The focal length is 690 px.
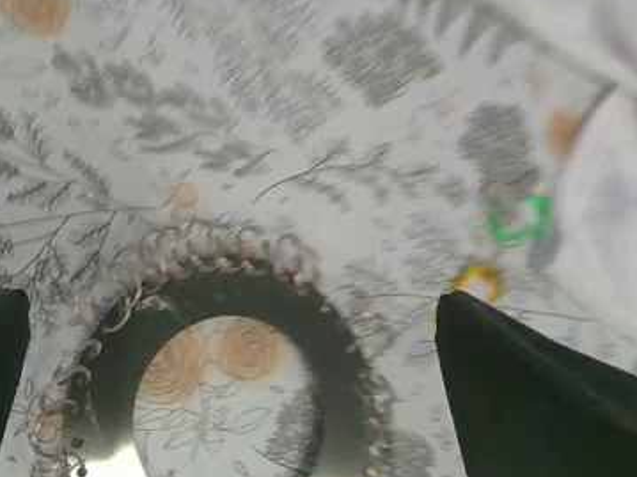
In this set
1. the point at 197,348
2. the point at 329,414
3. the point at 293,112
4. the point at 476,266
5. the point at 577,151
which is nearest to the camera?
the point at 197,348

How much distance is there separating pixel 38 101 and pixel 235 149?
91 mm

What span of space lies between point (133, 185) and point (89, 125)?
3.2 centimetres

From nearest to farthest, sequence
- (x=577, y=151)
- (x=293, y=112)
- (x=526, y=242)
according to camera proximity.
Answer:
(x=293, y=112), (x=526, y=242), (x=577, y=151)

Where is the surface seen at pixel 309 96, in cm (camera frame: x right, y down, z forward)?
(-0.5, -7.1, 34.7)

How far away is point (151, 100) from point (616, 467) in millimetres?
260

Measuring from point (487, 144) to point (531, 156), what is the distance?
0.03 m

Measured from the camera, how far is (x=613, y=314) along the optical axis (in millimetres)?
416

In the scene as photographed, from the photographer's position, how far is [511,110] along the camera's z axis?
0.42 meters

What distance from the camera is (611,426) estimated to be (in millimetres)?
87

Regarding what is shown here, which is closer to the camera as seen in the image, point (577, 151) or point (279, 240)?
point (279, 240)

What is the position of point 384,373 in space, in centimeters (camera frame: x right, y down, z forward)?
(3.1, 6.5, 34.0)

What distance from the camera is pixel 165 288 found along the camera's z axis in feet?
0.96

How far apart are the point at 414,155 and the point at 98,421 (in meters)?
0.21

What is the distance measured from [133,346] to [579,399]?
21.7 cm

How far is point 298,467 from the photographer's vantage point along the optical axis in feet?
1.01

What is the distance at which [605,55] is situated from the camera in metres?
0.45

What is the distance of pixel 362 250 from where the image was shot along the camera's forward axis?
347mm

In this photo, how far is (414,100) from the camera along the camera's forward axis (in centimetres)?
38.1

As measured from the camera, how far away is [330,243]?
1.109 ft

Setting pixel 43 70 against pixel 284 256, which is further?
pixel 284 256

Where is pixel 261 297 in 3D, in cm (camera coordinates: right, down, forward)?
(-2.6, 2.6, 31.3)

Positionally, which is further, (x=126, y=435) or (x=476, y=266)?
(x=476, y=266)
